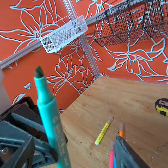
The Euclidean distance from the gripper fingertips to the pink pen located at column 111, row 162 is 38.0cm.
